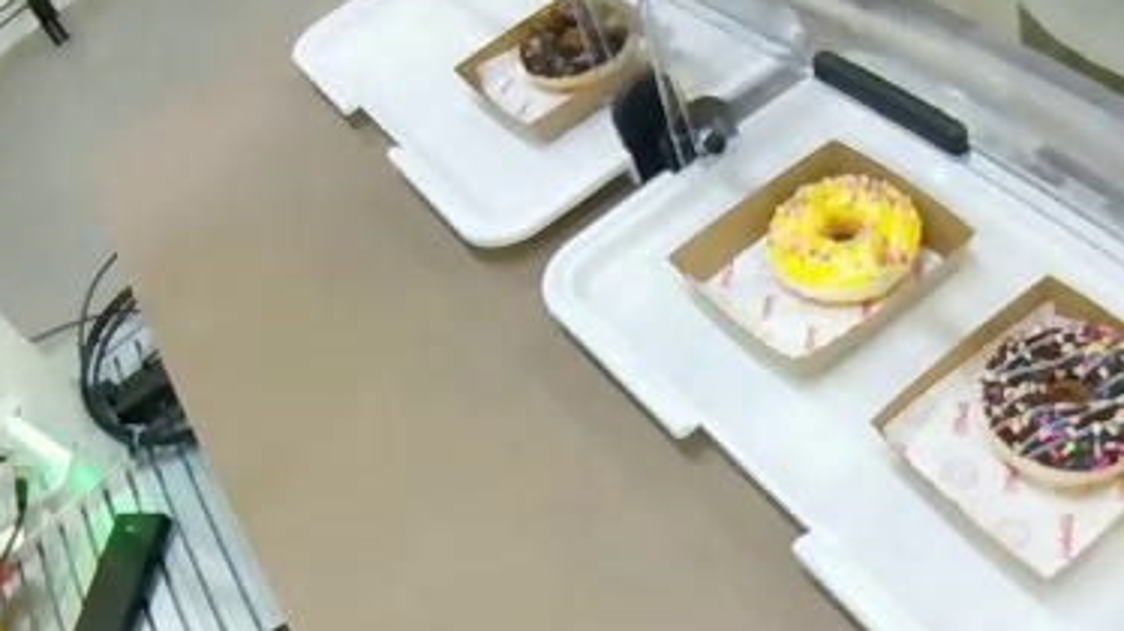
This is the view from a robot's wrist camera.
The yellow donut at pixel (849,229) and the chocolate donut at pixel (1068,395): which is further from the camera?

The yellow donut is more distant.

check: width of the yellow donut at pixel (849,229) < 120 mm? Yes or no?

Yes

